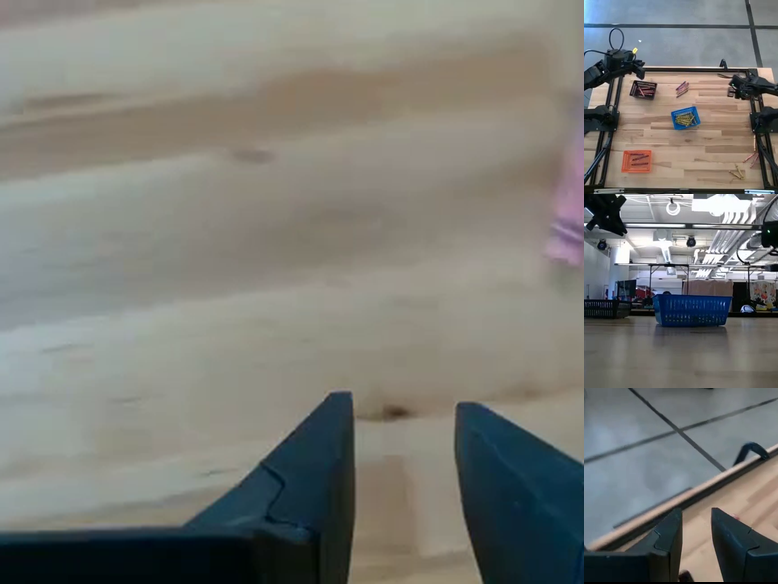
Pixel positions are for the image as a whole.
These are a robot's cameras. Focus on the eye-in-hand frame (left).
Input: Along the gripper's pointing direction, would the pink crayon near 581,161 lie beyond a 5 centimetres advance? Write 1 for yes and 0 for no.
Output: 1
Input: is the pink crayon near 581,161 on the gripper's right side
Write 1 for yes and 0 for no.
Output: 1
